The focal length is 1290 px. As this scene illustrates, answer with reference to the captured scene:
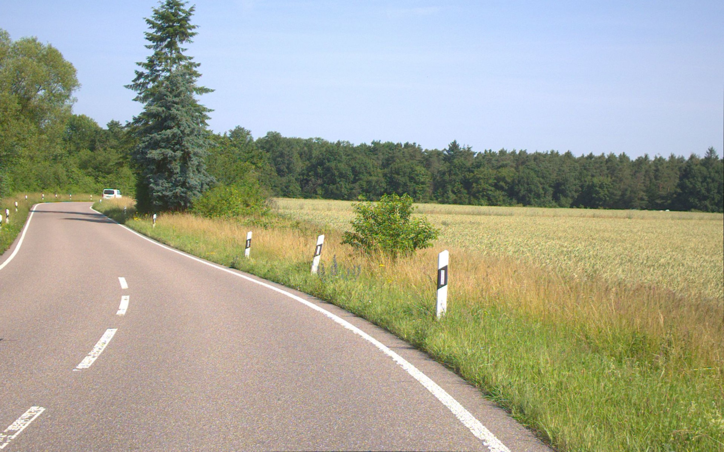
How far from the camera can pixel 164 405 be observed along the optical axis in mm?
9904

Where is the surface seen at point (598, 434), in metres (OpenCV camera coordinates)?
(1.45, 1.28, 7.84)

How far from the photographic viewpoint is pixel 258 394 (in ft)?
34.4

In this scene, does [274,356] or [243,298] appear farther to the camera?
[243,298]

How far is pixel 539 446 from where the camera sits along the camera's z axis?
8.09m

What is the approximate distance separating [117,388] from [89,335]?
14.7 ft

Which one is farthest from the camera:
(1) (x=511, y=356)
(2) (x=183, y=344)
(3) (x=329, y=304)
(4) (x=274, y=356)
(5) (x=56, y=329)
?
(3) (x=329, y=304)

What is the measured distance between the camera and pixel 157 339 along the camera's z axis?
1479 centimetres

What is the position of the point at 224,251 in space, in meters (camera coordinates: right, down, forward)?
(-4.10, 0.92, 39.38)

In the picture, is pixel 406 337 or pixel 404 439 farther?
pixel 406 337

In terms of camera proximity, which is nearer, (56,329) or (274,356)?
(274,356)

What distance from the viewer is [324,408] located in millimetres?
9726

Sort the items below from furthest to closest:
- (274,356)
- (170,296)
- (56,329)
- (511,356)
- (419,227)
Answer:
1. (419,227)
2. (170,296)
3. (56,329)
4. (274,356)
5. (511,356)

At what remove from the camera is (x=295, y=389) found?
35.1 ft

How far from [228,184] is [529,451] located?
72.3 m

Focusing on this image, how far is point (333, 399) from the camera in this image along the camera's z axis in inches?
401

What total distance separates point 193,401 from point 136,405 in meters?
0.44

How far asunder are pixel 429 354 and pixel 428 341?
0.33 meters

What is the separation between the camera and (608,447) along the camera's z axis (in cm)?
730

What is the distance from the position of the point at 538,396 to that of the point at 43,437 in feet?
11.8

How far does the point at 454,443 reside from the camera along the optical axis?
8.23 m

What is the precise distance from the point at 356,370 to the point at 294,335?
3270 millimetres

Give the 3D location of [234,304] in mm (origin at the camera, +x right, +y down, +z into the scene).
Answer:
(-1907, 1261, 19719)
